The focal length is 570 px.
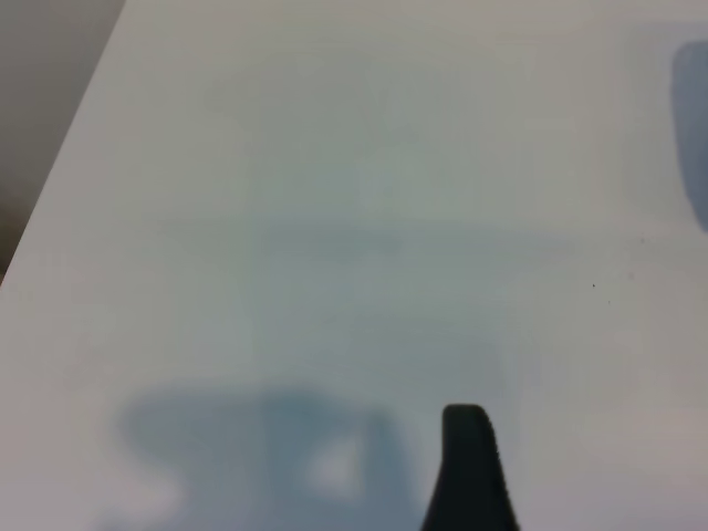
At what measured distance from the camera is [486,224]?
259 millimetres

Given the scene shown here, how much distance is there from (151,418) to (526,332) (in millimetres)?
150

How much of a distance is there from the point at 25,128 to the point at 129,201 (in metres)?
0.318

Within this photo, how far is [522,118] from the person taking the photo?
29.1 centimetres

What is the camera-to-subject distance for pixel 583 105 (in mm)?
296

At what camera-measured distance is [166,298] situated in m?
0.240

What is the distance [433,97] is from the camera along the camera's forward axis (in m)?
0.298

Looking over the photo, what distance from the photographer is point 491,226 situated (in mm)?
259

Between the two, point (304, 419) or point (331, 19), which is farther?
point (331, 19)

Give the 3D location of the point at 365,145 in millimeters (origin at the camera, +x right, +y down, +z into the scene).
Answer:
(2, -52, 282)

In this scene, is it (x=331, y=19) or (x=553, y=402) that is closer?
(x=553, y=402)

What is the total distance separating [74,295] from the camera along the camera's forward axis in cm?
24.1

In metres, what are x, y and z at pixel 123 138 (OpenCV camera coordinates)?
(-0.117, -0.055, 0.284)

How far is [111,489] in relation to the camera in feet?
0.664

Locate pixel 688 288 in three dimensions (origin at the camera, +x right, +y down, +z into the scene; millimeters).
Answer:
(139, 16, 244)

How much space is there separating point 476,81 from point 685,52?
119mm

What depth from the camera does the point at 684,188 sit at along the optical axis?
0.271 m

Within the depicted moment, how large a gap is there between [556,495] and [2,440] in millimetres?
200

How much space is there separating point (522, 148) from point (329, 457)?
0.171 metres

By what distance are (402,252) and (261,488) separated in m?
0.110
